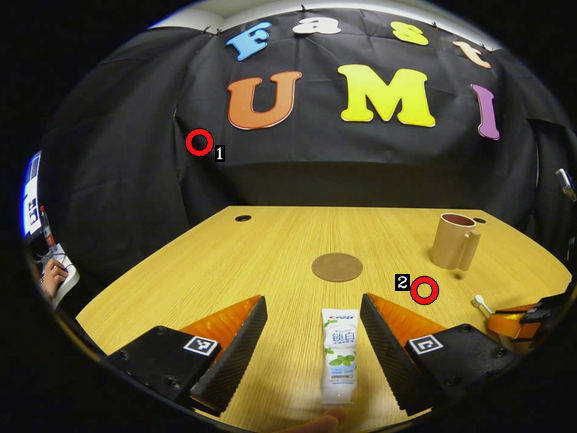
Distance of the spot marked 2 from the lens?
I'd estimate 0.208 m.
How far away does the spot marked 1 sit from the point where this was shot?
Roughly 0.620 m.
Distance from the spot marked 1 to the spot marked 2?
They're about 0.804 m apart.
